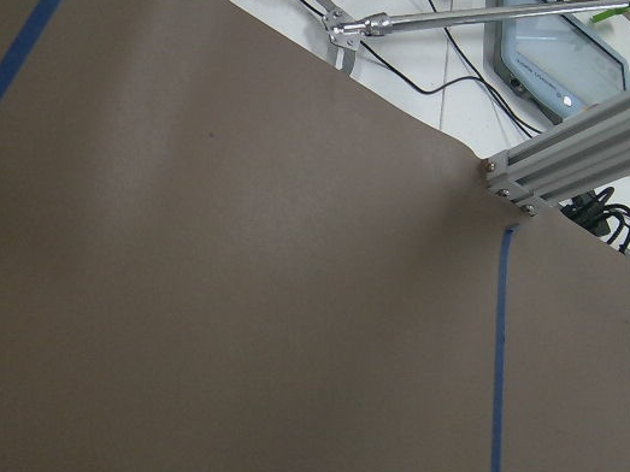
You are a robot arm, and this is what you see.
* **the point at column 94, row 51 depth from viewpoint:** 33.1 centimetres
* **closer: the point at column 123, row 247 or the point at column 263, row 70:** the point at column 123, row 247
* **aluminium post position in the image:** column 576, row 147
